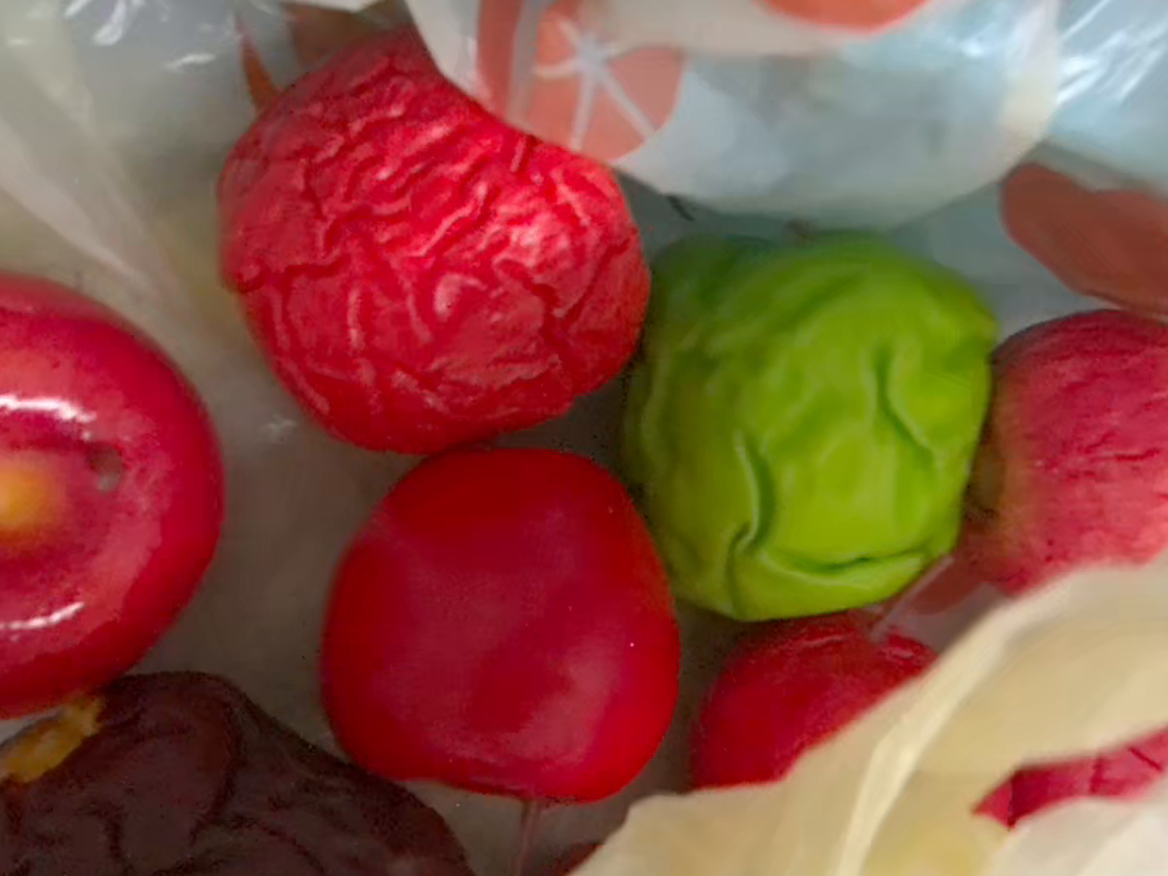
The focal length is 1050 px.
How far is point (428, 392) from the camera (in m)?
0.159
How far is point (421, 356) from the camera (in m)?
0.157
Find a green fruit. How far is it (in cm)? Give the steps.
Pixel: (805, 409)
Edge pixels: (628, 392), (969, 462)
Span in the image = √((969 − 628)² + (462 − 392)²) = 348 px
True span ≈ 5.7 cm
Distance from the camera = focal length × true span ÷ span in the image = 1050 × 5.7 ÷ 348 = 17.2 cm
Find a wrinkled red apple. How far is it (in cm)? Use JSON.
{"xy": [1126, 409], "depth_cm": 17.2}
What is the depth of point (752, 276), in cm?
17.1
